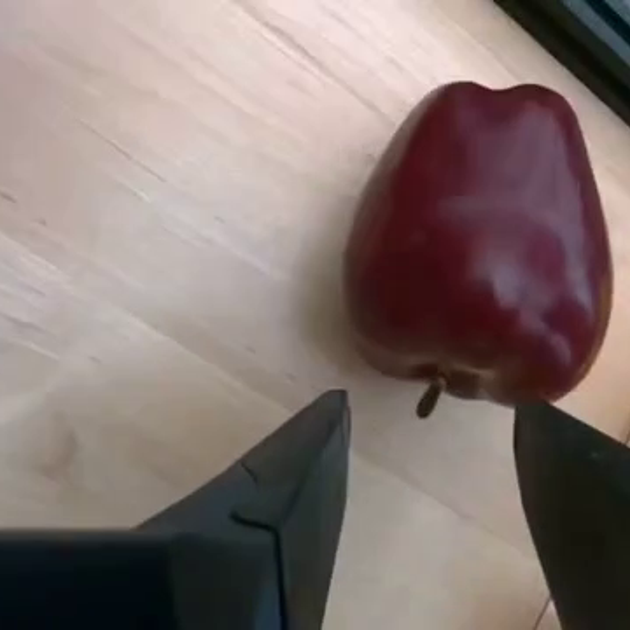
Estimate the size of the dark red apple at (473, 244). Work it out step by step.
True size: about 8.2 cm
Edges: (452, 82), (494, 399)
Apparent size = sqrt((494 - 452)^2 + (399 - 82)^2) = 320 px
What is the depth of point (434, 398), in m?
0.167
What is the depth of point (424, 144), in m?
0.138
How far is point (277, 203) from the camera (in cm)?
17.2
